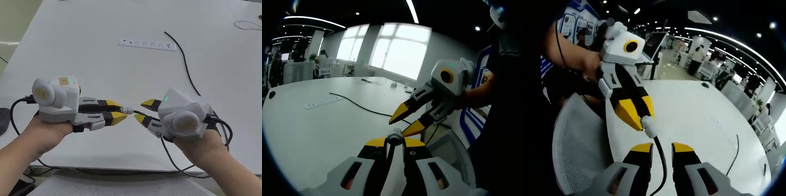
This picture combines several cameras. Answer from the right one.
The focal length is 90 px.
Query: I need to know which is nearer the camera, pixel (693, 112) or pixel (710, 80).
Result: pixel (693, 112)
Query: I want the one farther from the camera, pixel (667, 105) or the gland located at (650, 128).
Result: pixel (667, 105)
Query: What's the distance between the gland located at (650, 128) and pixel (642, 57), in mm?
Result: 623 mm
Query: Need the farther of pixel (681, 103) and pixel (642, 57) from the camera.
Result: pixel (642, 57)
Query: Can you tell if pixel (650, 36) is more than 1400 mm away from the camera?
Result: no
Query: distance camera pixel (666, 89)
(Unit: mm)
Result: 606 mm
